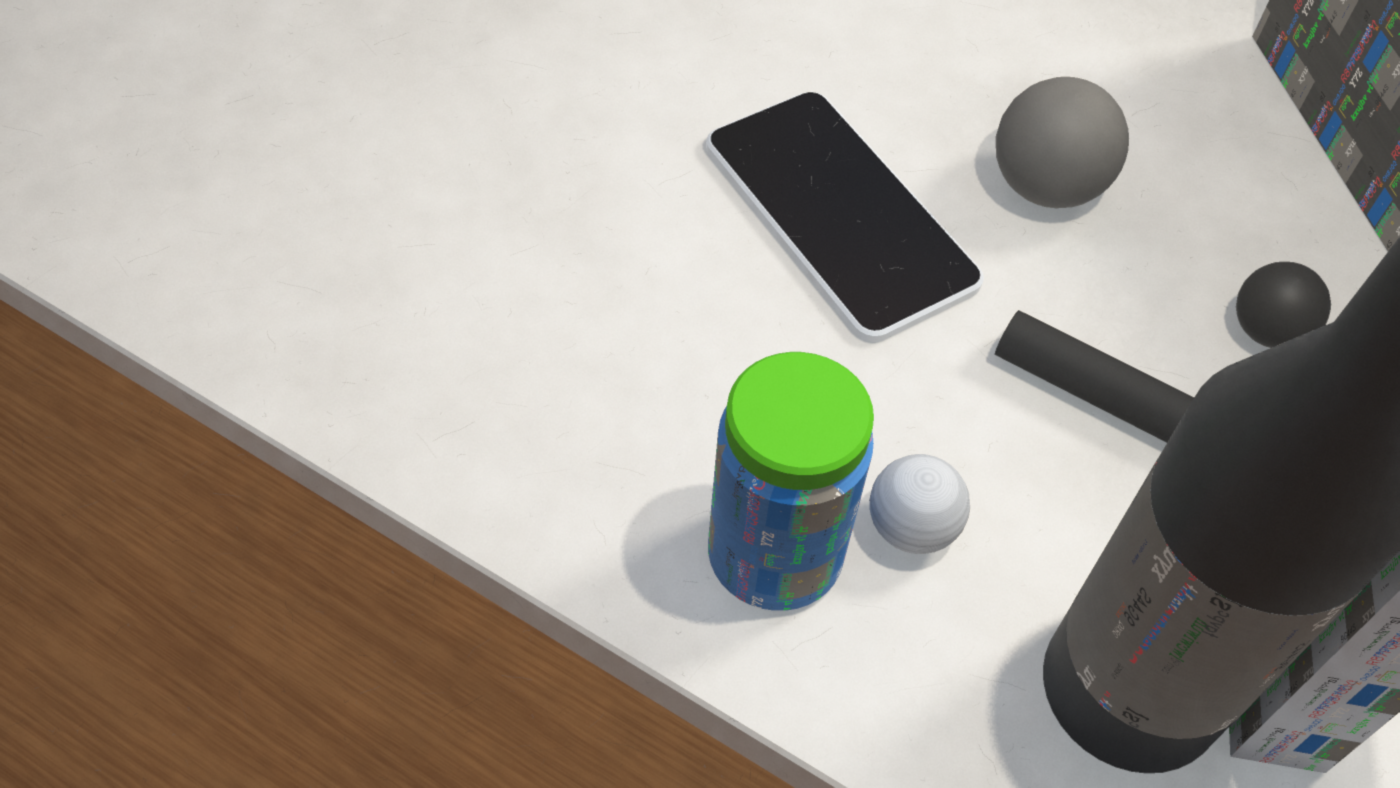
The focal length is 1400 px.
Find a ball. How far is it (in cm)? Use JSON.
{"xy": [919, 504], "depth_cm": 58.9}
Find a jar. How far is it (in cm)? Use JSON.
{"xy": [788, 479], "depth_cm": 51.1}
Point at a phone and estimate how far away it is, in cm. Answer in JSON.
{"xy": [844, 216], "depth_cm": 72.0}
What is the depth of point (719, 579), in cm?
60.2
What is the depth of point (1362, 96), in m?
0.731
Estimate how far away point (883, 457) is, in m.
0.649
